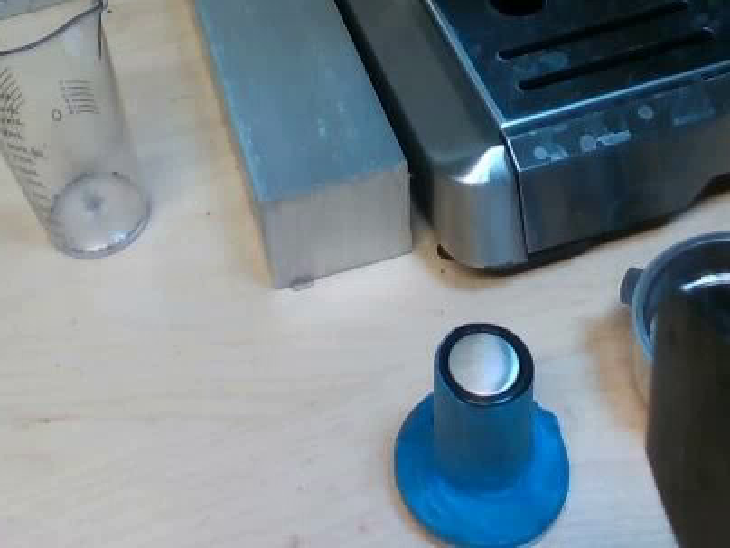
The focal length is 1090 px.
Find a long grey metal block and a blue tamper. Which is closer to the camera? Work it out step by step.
Long grey metal block: pixel (326, 172), depth ~ 35.3 cm
Blue tamper: pixel (483, 465), depth ~ 29.8 cm
Comparison: 29.8 < 35.3
Answer: blue tamper
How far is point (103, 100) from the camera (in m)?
0.36
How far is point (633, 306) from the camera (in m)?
0.34
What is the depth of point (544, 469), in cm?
31.4
